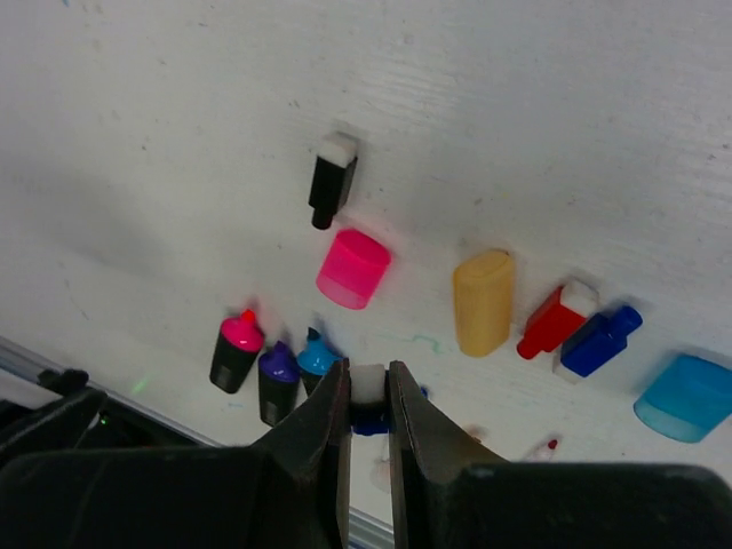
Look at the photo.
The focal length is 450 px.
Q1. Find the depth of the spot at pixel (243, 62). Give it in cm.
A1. 16.8 cm.

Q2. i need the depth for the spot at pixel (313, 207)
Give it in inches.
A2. 7.2 in.

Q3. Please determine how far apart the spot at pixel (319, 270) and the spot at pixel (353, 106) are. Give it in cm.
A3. 8.3 cm.

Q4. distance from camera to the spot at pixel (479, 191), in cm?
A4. 16.1 cm.

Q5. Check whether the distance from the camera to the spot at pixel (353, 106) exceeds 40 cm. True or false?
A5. False.

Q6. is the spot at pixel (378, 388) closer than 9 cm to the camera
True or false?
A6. False.

